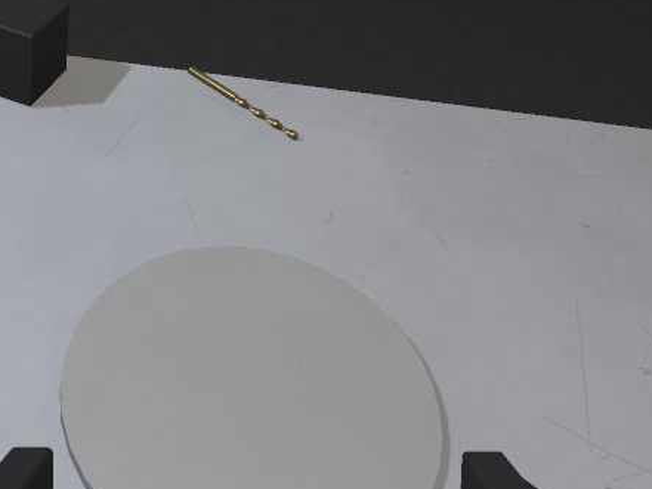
Q1. Between the cube @ (9, 42) and pixel (377, 92), how much farther out is the latter? A rough figure will do.
A1. The front-to-back separation from the cube @ (9, 42) back to pixel (377, 92) is 147 centimeters.

Q2. Work out how far the coaster @ (250, 417) is from the camera's viewpoint. A rough figure will do.
A2. The coaster @ (250, 417) has a depth from the camera of 18 centimeters.

Q3. Pixel (538, 95) farther than pixel (394, 390) by? A rough figure will do.
A3. The depth of pixel (538, 95) exceeds that of pixel (394, 390) by 174 centimeters.

